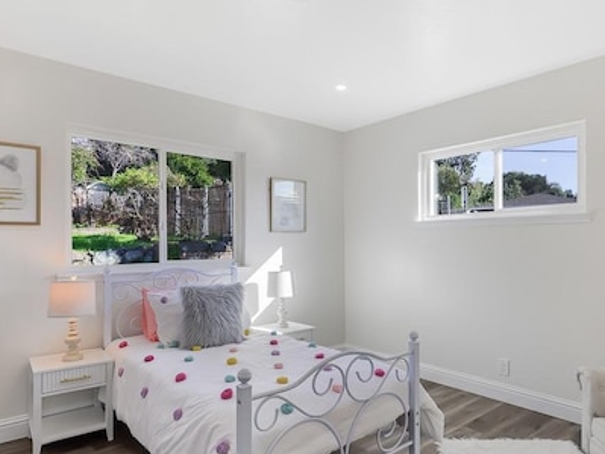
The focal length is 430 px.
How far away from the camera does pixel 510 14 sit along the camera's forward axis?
8.33 feet

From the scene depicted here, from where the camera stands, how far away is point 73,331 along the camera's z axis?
10.7 ft

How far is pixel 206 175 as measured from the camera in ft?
14.3

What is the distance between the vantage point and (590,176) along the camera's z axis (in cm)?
304

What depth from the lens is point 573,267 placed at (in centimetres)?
311

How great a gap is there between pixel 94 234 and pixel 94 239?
0.04 m

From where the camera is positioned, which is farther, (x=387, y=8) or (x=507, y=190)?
(x=507, y=190)

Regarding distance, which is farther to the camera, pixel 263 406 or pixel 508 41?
pixel 508 41

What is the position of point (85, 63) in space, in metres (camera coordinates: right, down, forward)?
(-1.63, -1.24, 3.54)

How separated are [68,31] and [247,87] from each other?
1.38 m

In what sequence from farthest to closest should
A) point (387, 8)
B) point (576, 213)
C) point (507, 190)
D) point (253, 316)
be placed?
1. point (253, 316)
2. point (507, 190)
3. point (576, 213)
4. point (387, 8)

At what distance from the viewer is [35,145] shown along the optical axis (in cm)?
343

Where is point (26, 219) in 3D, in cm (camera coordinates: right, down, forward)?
(-198, -5, 337)

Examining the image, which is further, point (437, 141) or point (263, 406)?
point (437, 141)

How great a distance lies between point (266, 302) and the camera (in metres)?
4.56

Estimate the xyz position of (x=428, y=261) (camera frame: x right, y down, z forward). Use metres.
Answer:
(1.28, 0.36, 4.22)

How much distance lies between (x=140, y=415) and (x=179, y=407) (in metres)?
0.50

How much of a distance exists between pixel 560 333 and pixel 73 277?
12.4ft

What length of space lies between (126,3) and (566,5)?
2.55 meters

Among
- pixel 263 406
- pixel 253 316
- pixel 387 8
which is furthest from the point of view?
pixel 253 316

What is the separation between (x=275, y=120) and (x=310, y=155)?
0.56 m

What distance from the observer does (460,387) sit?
152 inches

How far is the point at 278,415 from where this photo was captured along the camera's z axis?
77.2 inches
